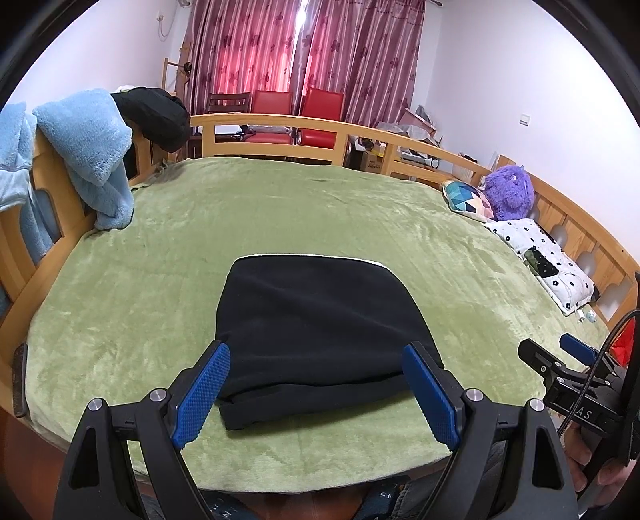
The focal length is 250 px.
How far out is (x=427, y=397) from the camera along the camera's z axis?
0.081 metres

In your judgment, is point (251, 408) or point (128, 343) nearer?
point (251, 408)

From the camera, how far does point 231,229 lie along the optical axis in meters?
0.610

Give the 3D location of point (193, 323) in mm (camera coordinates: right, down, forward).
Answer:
(-203, 75, 367)

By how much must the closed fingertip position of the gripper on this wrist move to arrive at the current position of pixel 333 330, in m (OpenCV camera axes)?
(0.024, 0.039, 0.214)

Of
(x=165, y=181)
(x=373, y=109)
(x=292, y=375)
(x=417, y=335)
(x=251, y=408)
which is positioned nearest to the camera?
(x=251, y=408)

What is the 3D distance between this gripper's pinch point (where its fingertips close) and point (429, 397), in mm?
68

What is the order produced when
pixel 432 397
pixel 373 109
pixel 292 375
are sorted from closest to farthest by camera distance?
pixel 432 397 → pixel 292 375 → pixel 373 109

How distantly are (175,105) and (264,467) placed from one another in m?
1.053

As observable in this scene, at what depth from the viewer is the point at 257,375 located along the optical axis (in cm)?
26.6

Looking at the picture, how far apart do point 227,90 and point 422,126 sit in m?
1.881

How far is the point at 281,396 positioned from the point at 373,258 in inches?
17.27

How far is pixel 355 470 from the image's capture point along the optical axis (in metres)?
0.239

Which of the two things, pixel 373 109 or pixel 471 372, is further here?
pixel 373 109

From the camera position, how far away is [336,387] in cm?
27.2

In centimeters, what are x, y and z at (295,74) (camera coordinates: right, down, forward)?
(-19.5, -188.6, 169.8)

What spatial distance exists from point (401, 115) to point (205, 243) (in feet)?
8.475

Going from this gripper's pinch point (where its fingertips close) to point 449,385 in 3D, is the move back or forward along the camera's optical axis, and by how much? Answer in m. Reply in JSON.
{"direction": "back", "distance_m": 0.055}

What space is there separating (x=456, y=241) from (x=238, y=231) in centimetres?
72.8

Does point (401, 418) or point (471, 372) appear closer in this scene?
point (401, 418)

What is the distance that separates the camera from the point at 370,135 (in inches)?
41.27

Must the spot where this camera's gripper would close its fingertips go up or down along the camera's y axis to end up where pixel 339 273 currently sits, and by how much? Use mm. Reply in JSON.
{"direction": "up", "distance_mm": 42}

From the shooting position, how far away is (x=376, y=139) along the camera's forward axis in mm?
1064

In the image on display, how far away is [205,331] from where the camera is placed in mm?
360

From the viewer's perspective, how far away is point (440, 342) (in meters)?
0.420

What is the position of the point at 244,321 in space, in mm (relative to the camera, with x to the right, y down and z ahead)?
(-102, 61, 334)

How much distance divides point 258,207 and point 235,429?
63.6cm
